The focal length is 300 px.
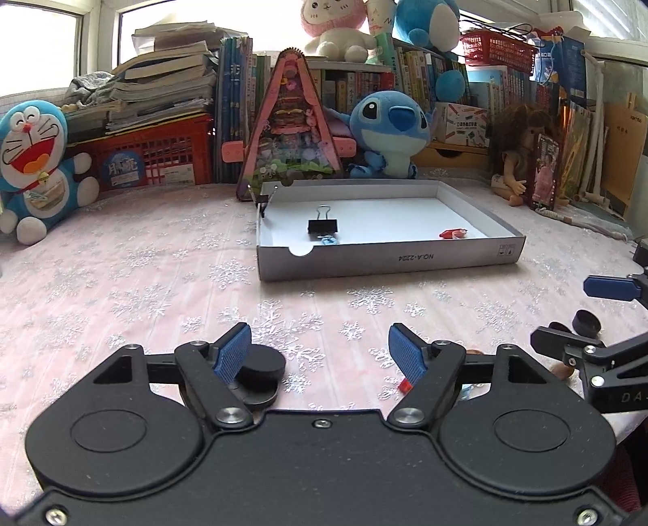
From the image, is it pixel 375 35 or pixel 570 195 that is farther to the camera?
pixel 570 195

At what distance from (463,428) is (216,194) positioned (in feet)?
1.66

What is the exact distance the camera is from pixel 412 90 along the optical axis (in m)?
0.60

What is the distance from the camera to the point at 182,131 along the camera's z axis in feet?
1.59

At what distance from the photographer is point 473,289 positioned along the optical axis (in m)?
0.27

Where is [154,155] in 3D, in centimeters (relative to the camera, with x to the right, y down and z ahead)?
(-32.5, -19.3, 49.9)

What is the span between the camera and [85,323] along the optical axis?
20.0 centimetres

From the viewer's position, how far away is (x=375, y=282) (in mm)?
277

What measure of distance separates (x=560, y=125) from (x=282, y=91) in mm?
762

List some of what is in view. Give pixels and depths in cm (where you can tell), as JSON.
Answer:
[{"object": "shallow grey box lid", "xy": [389, 259], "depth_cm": 27.9}, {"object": "red clip", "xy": [453, 233]}, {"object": "black round cap", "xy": [261, 362], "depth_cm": 17.8}, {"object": "triangular pink model", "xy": [289, 134], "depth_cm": 46.6}, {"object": "black binder clip", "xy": [322, 225], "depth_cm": 34.5}]

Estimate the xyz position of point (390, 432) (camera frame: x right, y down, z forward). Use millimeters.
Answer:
(14, 37, 55)

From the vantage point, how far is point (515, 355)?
3.19 inches

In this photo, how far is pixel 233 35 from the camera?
49.8 centimetres

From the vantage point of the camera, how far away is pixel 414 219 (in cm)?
41.7

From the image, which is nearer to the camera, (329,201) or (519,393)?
(519,393)

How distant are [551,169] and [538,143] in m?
0.07

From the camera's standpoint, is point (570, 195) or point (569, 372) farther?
point (570, 195)
